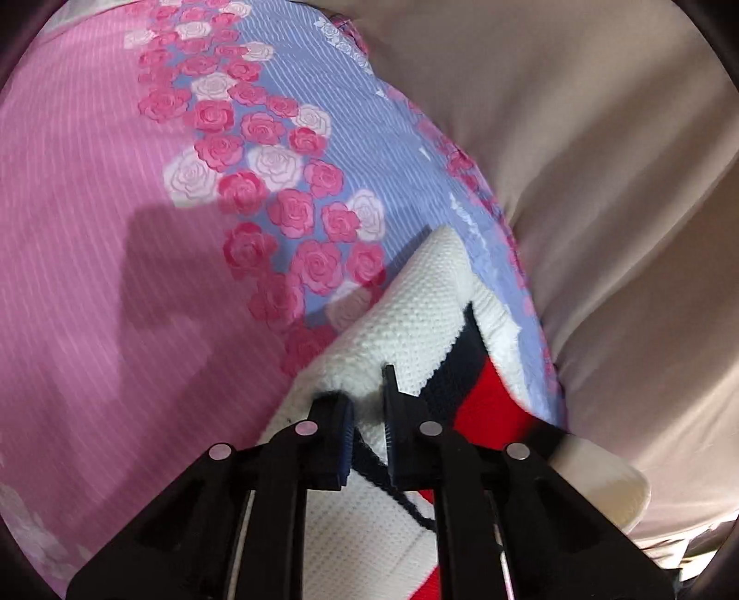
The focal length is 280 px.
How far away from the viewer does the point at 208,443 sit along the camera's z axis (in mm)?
103

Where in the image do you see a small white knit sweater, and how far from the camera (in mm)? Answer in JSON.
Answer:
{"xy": [415, 304], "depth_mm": 162}

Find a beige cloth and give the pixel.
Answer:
(600, 184)

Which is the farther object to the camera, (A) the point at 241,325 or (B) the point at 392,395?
(A) the point at 241,325

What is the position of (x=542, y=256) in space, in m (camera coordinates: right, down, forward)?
(0.273, -0.069, 0.379)

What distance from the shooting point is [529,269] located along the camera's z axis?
41.1 cm

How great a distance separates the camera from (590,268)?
31.1 centimetres

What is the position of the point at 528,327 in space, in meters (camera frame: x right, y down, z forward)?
(0.242, 0.041, 0.378)

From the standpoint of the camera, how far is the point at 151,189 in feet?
0.35

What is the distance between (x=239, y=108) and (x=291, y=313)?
0.480 feet

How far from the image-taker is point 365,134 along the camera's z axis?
0.732 feet

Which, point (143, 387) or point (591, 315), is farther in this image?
point (591, 315)

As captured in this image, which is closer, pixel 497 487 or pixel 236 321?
pixel 497 487

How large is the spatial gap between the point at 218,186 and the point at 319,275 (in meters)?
0.08

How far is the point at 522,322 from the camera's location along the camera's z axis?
36.4 centimetres

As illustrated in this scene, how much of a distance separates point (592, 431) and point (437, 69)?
66.8 cm

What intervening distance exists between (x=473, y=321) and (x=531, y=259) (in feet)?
0.82

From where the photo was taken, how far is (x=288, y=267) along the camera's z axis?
0.15 meters

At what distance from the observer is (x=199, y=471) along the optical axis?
0.183ft
